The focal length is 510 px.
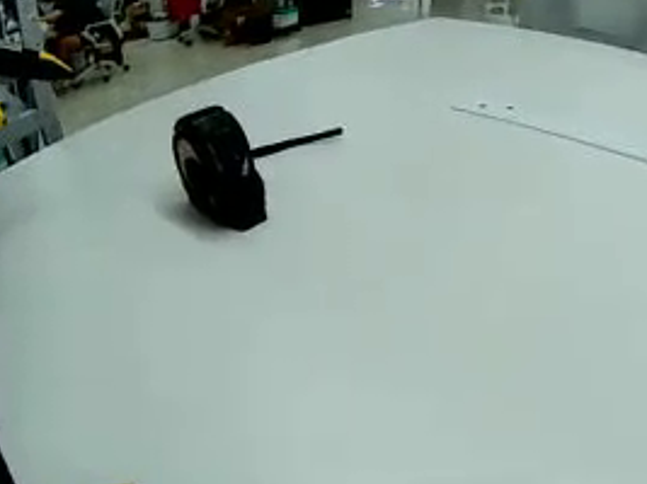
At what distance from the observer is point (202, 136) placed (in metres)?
0.400

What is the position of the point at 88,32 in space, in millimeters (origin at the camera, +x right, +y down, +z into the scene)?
(-2113, -1771, 3849)

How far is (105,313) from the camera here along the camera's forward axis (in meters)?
0.344

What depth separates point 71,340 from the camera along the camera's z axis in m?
0.325

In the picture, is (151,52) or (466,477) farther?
(151,52)

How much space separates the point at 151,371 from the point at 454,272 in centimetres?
20.8

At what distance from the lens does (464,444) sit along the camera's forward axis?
0.226m

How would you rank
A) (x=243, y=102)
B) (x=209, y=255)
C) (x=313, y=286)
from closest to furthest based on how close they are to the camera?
1. (x=313, y=286)
2. (x=209, y=255)
3. (x=243, y=102)

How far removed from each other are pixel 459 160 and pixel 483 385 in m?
0.280

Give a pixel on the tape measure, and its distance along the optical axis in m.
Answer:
(219, 168), 0.400 m

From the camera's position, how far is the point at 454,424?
23.7 cm

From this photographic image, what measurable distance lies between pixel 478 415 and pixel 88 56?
15.514ft

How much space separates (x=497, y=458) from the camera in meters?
0.216

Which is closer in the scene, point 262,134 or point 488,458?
point 488,458

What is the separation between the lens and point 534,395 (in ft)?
0.795

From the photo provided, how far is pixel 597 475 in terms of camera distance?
19.6 cm

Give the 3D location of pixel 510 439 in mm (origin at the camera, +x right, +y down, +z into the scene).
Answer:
(87, 97, 223)

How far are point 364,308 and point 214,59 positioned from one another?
4.224m
